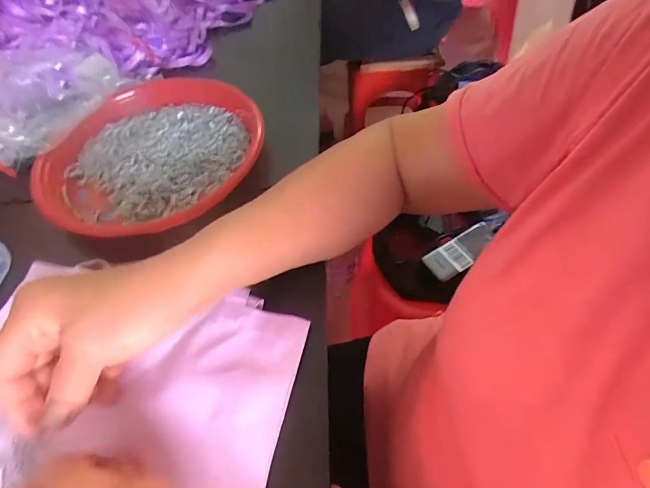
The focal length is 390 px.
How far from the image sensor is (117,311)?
221 mm

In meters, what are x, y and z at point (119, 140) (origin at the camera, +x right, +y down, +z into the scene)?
(-0.231, -0.116, 0.437)

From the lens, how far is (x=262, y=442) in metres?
0.26

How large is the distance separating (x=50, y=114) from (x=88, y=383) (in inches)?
13.06

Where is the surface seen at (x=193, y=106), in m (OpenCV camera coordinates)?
(-0.158, -0.165, 0.467)

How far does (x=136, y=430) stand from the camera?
0.849 ft

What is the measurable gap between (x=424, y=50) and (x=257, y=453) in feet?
3.63

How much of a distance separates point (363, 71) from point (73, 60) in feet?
2.35

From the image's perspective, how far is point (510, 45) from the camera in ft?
5.80

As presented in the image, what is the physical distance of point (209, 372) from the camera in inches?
10.95

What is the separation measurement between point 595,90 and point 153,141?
391mm

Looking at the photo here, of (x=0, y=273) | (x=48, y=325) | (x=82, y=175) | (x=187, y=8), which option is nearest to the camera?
(x=48, y=325)

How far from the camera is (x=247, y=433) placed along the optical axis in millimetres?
260

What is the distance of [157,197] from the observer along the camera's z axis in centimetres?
39.0

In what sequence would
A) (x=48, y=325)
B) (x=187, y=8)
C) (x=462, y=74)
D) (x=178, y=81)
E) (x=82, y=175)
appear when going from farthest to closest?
1. (x=462, y=74)
2. (x=187, y=8)
3. (x=178, y=81)
4. (x=82, y=175)
5. (x=48, y=325)

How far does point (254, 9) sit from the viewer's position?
60.1 cm

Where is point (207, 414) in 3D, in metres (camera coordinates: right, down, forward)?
(-0.081, 0.117, 0.267)

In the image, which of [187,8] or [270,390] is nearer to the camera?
[270,390]

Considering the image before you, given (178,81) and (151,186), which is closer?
(151,186)

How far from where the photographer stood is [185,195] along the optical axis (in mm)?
395

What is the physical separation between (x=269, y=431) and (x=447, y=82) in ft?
2.89

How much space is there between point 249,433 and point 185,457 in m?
0.04
